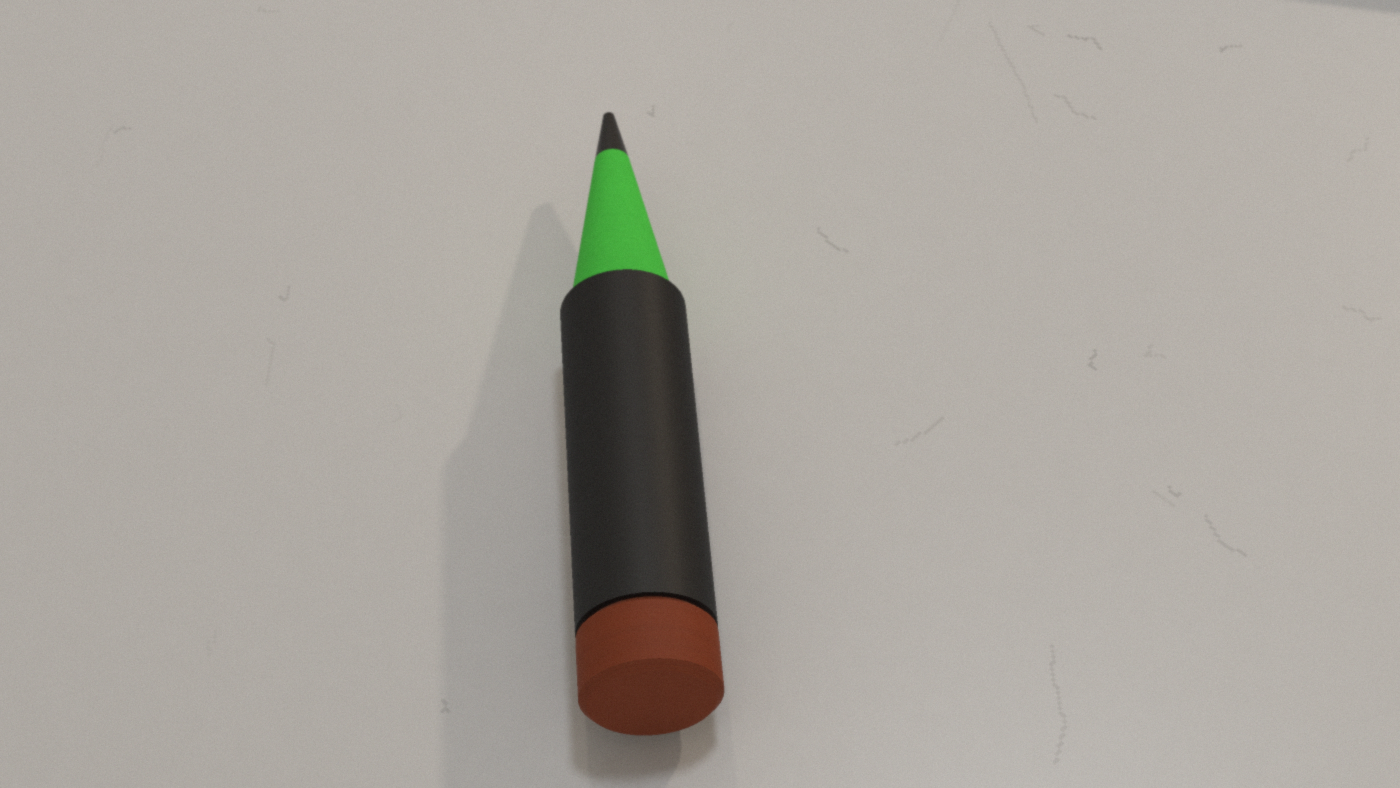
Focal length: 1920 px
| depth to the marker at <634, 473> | 239 mm |
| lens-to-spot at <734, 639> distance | 244 mm |
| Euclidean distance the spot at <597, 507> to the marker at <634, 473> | 6 mm |
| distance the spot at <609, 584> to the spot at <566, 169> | 89 mm |
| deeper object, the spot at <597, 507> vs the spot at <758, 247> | the spot at <758, 247> |
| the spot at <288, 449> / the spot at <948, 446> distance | 91 mm |
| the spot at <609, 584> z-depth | 230 mm |
